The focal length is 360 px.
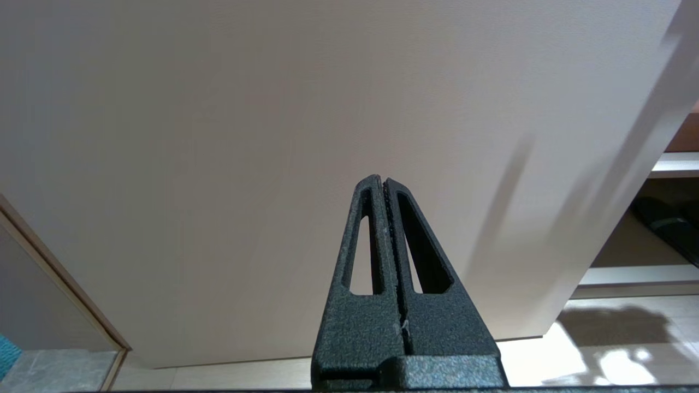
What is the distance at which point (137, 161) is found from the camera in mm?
472

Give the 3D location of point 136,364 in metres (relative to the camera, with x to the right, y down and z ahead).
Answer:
(-0.496, 0.391, 0.843)

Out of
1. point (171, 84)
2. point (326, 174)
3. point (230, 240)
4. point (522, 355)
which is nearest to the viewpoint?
point (171, 84)

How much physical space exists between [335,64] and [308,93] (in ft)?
0.15

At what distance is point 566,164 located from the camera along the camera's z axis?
0.52 m

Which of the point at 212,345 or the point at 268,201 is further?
the point at 212,345

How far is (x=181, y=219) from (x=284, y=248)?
0.540 feet

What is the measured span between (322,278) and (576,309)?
2.298 ft

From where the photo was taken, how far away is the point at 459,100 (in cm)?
44.2

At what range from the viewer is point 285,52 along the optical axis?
39.5 cm

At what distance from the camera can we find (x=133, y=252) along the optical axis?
0.58 m

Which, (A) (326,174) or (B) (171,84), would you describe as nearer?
(B) (171,84)

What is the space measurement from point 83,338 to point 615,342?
1.26 meters

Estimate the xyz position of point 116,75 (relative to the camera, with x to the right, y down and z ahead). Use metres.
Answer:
(-0.258, -0.140, 0.400)

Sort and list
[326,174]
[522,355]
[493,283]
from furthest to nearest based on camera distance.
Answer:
[522,355] > [493,283] > [326,174]

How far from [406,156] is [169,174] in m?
0.33

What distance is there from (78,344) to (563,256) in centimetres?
108.7

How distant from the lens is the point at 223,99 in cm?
42.5

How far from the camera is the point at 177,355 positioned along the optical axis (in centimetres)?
80.6

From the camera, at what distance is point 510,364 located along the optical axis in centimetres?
80.8

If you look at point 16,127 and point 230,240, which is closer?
point 16,127

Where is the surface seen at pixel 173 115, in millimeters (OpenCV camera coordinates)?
(-210, -102, 434)

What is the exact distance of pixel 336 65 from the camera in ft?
1.33
